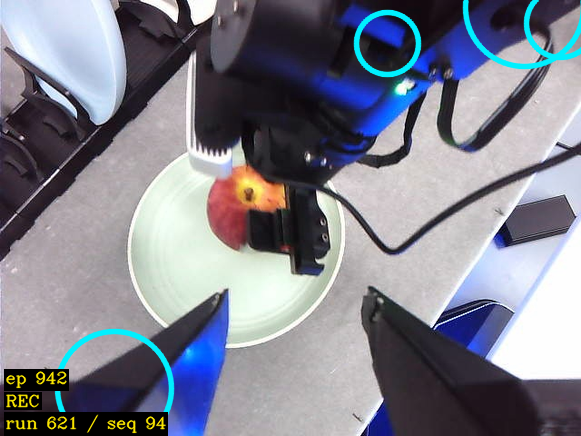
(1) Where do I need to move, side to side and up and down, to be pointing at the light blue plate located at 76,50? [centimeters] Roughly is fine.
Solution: left 23, up 8
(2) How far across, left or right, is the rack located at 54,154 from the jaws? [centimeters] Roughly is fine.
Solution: left 26
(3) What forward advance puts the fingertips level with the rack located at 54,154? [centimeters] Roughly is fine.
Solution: 33
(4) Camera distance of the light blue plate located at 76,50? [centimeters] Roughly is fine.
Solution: 42
